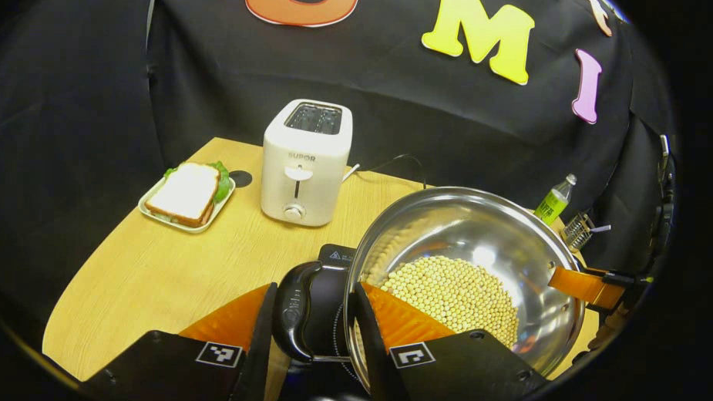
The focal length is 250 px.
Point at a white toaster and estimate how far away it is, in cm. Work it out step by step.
Pixel: (304, 163)
Opposite edges: (263, 154), (345, 170)
Span in the image = sqrt((345 - 263)^2 + (170 - 154)^2) = 84 px
Actual span: about 10.8 cm
Distance = focal length * actual span / span in the image = 250 * 10.8 / 84 = 32.1 cm
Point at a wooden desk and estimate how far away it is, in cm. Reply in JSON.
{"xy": [163, 278], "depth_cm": 22.9}
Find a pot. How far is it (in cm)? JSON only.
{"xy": [467, 271], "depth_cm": 21.0}
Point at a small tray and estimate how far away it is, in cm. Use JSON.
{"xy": [198, 230], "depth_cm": 29.5}
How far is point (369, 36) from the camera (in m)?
0.457
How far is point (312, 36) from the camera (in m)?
0.462
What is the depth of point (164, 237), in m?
0.280
